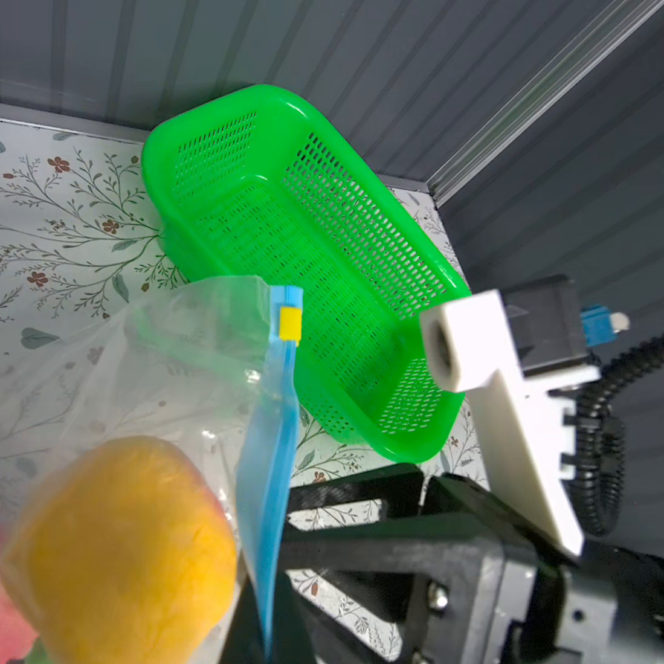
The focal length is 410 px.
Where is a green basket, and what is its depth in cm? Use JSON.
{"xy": [273, 205], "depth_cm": 52.1}
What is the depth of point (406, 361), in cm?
52.2
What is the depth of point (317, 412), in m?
0.417
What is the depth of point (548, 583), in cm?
11.7
